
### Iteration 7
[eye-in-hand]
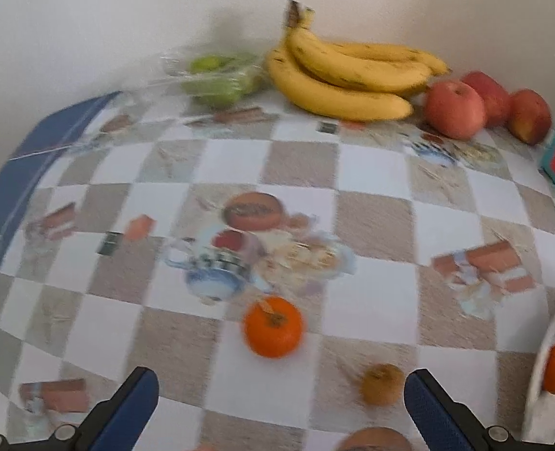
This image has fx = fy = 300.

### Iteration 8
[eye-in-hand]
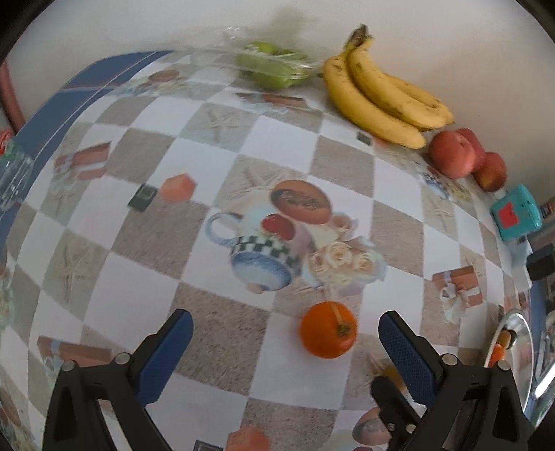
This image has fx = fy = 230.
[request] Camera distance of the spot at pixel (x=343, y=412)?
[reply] 0.114 metres.
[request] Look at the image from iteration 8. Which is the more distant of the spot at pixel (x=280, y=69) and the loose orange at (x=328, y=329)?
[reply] The spot at pixel (x=280, y=69).
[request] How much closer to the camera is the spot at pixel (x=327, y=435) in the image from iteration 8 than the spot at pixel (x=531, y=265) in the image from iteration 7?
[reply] 0.086 metres.
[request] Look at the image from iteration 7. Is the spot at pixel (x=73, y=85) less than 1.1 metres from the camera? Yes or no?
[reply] Yes.
